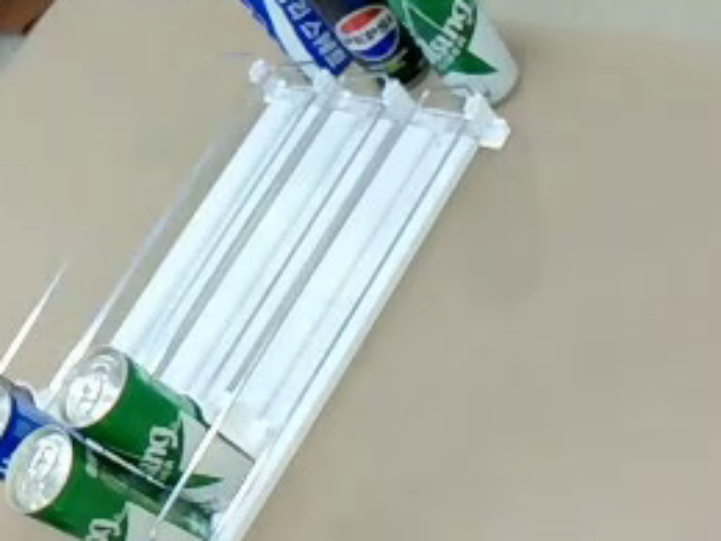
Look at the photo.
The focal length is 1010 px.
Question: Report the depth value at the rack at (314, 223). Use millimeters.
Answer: 752 millimeters

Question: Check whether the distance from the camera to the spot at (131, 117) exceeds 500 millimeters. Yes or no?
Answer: Yes

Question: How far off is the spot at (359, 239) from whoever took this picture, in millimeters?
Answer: 717 millimeters

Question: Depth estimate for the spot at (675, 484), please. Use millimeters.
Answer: 521 millimeters

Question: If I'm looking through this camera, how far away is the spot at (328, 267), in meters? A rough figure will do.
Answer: 0.72 meters

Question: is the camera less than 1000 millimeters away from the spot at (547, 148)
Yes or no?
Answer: Yes

